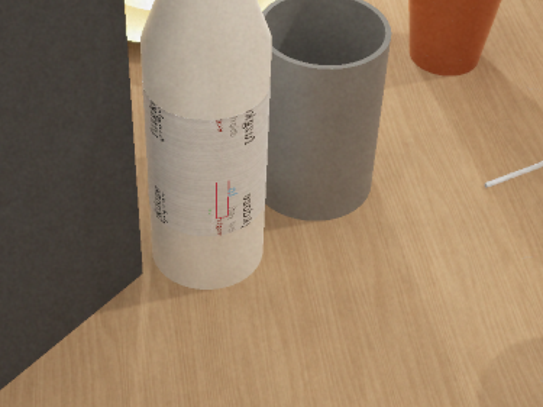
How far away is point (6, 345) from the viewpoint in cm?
51.2

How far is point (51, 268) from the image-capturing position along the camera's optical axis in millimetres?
512

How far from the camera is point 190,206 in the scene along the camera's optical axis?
53.4 cm

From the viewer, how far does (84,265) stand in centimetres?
53.3

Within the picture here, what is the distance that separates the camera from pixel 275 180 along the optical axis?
603 millimetres

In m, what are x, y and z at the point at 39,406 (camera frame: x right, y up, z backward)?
(-0.109, -0.095, -0.519)

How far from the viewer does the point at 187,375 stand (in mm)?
535

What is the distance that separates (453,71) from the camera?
713 mm

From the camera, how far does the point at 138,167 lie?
0.641 meters

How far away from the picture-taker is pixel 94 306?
1.831 ft

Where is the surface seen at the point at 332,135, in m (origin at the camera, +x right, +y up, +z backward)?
(0.032, 0.036, -0.571)
